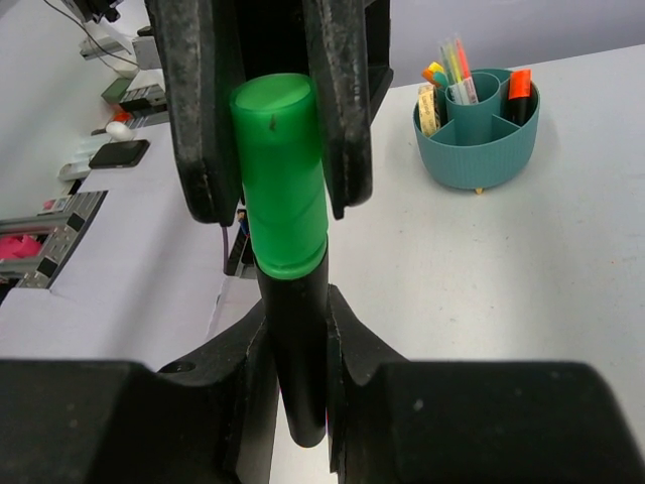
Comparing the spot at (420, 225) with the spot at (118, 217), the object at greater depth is the spot at (118, 217).
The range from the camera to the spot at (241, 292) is 57.1 centimeters.
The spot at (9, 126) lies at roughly 201.6 centimeters from the camera.
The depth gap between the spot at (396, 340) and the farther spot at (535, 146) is 8.7 centimeters.
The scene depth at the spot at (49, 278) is 73.6 centimeters.
